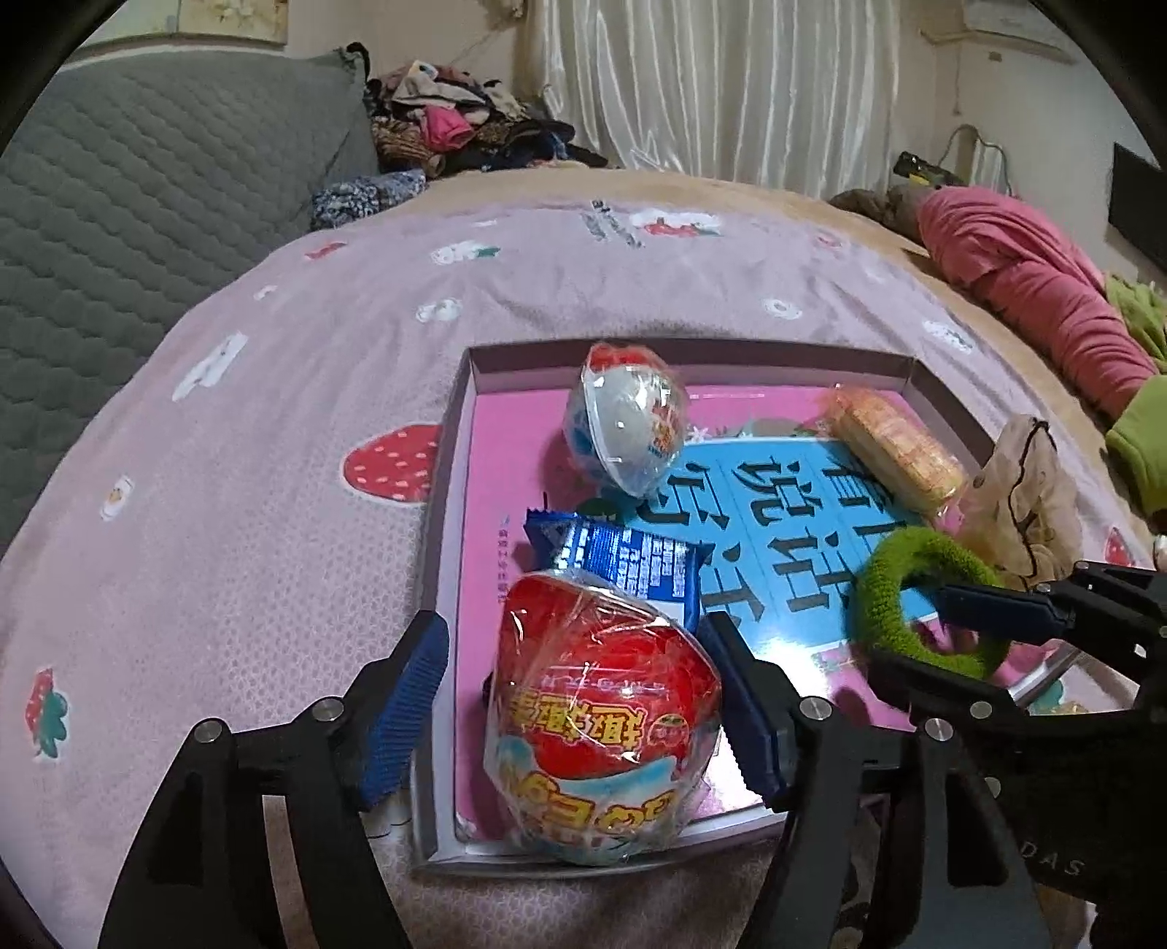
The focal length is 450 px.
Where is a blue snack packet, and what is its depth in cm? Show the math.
Position in the image: (626, 558)
Edge pixels: (532, 548), (700, 588)
Size in pixels = sqrt((700 - 532)^2 + (588 - 548)^2) = 173 px
True size: about 5.9 cm
Depth = focal length * true size / size in pixels = 450 * 5.9 / 173 = 15.3 cm
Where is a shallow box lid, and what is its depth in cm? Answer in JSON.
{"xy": [445, 511], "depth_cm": 16.6}
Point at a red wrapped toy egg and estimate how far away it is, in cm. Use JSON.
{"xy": [605, 722], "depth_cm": 7.6}
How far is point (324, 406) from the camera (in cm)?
23.6
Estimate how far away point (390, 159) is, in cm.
107.1
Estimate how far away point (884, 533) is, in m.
0.179
